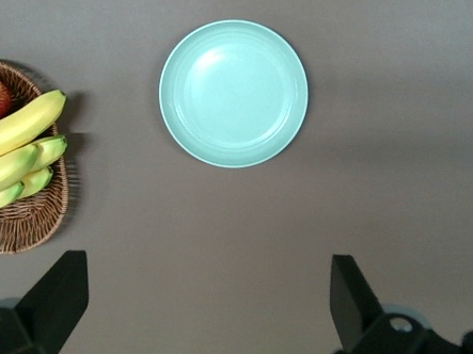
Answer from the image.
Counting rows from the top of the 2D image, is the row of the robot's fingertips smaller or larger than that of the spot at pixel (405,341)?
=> Smaller.
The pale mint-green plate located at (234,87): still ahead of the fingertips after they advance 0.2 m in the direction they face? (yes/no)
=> Yes.
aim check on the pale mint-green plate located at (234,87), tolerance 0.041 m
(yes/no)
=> No.
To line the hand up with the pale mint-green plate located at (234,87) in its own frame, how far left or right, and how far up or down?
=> Right by 0.007 m; up by 0.073 m.
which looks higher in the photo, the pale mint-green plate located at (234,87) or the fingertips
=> The pale mint-green plate located at (234,87).
